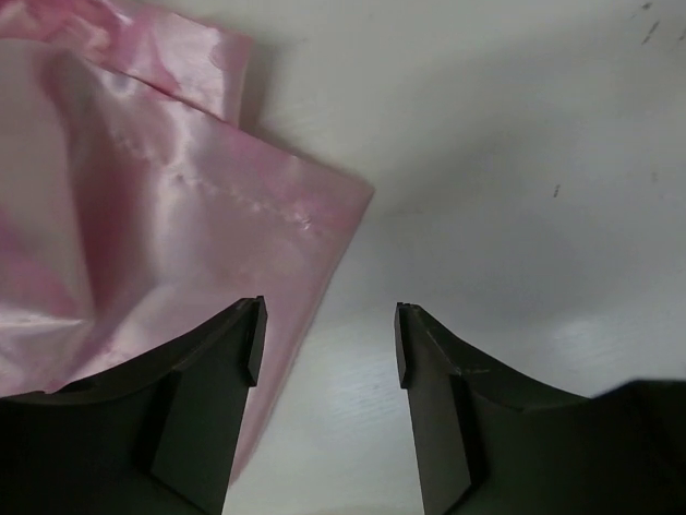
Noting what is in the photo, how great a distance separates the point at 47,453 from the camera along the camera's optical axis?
0.170 feet

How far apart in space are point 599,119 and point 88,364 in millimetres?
286

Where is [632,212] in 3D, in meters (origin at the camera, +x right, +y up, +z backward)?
(0.139, 0.022, -0.203)

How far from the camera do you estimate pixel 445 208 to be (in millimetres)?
213

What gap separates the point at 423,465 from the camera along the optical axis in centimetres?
10.7

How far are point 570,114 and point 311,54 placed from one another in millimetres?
125

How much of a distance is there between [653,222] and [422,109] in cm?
12.3

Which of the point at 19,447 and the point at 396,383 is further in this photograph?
the point at 396,383

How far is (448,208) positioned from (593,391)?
0.407 feet

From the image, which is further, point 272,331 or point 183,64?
point 272,331

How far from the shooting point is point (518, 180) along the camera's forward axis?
20.7 cm

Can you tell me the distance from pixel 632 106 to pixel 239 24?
0.608 feet

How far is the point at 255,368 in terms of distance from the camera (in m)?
0.149

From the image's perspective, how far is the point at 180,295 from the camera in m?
0.232

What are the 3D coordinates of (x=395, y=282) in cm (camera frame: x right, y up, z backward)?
(2.7, -1.3, -22.3)

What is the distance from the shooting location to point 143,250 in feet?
0.684

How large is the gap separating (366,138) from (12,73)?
0.142 metres

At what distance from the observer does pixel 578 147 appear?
7.92 inches

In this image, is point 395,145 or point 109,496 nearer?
point 109,496

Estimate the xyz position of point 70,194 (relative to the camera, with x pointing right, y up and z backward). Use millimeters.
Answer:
(-106, 24, -166)

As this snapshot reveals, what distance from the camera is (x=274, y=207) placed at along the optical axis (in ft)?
0.714

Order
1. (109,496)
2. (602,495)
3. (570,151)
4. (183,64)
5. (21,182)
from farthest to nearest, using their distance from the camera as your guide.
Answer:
1. (570,151)
2. (183,64)
3. (21,182)
4. (109,496)
5. (602,495)

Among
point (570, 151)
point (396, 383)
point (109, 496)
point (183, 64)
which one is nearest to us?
point (109, 496)
